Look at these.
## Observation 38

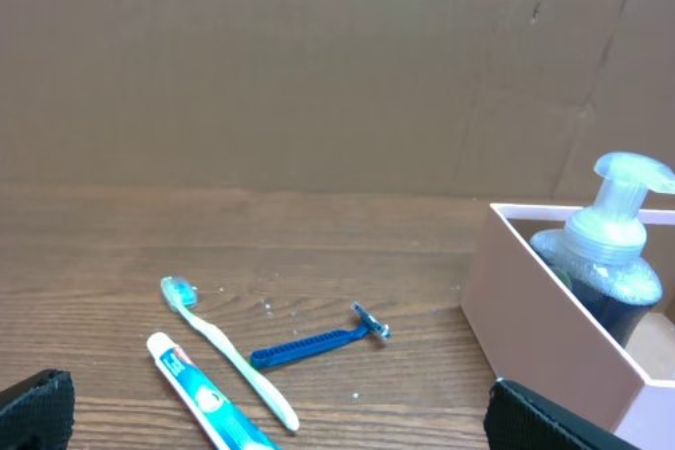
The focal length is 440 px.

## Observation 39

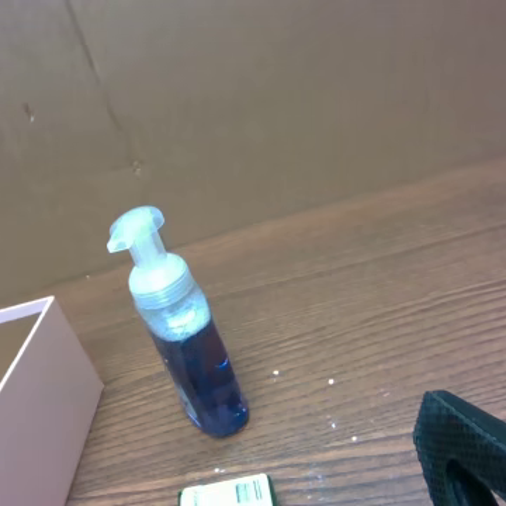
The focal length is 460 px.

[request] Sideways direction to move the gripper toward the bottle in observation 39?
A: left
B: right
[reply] A
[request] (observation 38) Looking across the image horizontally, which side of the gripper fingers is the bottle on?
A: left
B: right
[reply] B
